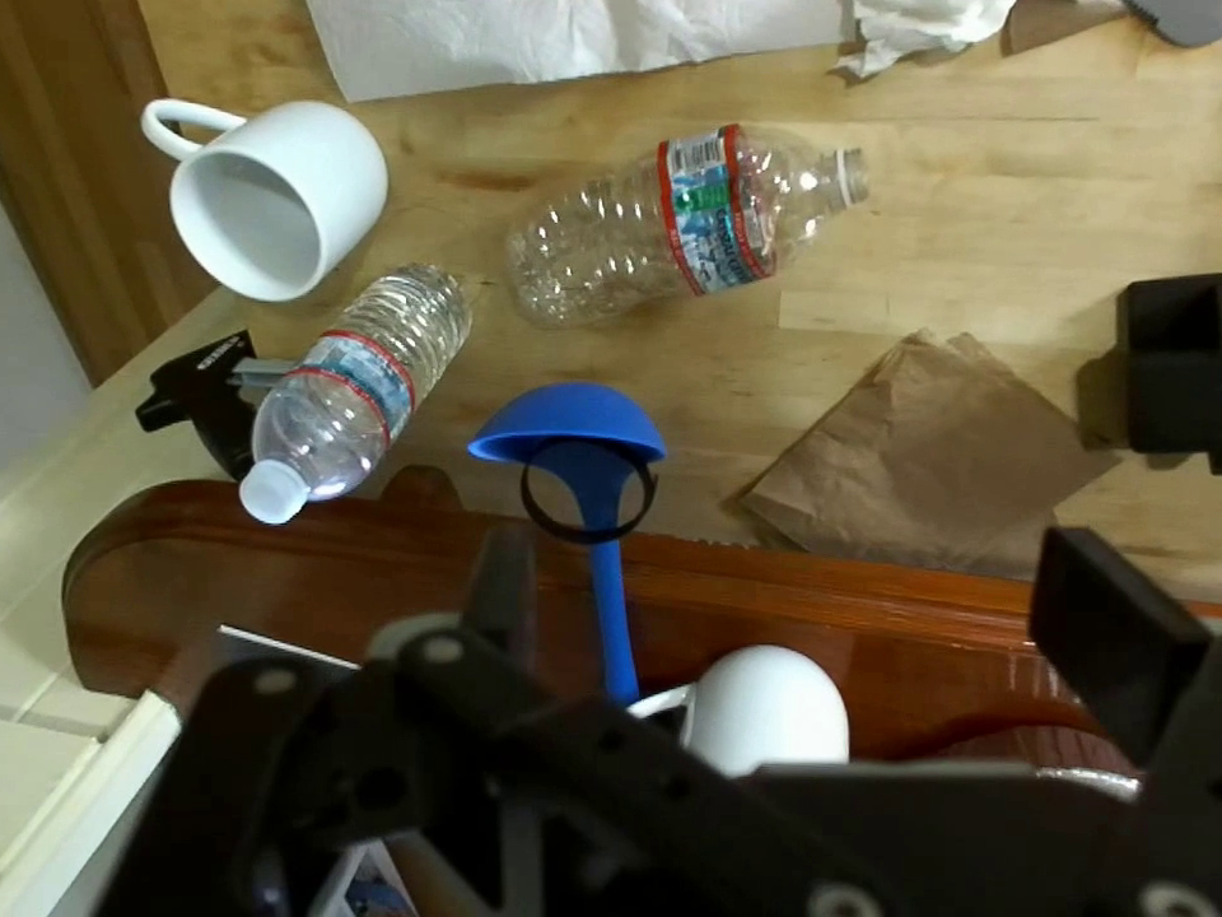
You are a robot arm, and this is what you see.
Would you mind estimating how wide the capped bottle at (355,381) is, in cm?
6 cm
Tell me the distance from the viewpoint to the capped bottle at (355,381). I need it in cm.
47 cm
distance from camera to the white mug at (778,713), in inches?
17 in
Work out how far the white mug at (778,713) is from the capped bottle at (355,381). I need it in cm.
26 cm
